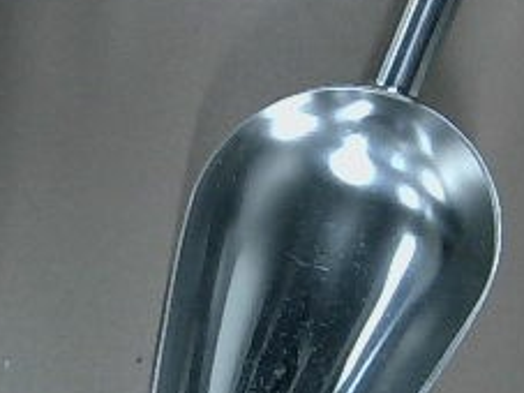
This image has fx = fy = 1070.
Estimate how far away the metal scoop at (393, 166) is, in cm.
33.1
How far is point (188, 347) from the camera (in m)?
0.354
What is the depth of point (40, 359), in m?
0.370
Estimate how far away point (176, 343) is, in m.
0.356
